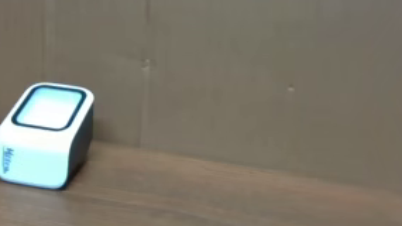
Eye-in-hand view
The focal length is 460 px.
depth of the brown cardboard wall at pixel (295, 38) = 0.575 metres
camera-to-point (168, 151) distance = 0.646 metres
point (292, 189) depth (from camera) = 0.579 metres
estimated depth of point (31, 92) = 0.559 metres
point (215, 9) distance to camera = 0.580 metres
